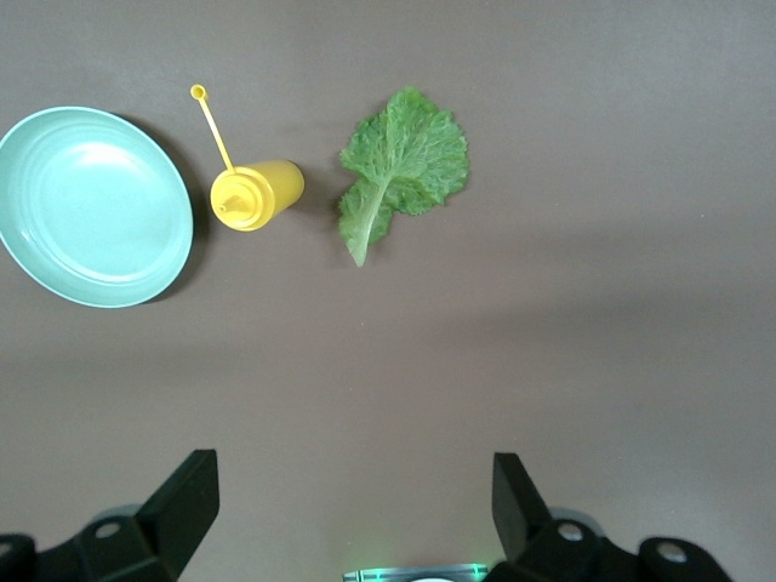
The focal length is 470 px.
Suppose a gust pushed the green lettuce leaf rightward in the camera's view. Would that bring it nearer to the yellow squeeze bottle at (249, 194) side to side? no
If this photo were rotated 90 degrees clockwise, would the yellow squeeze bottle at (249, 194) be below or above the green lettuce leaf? above
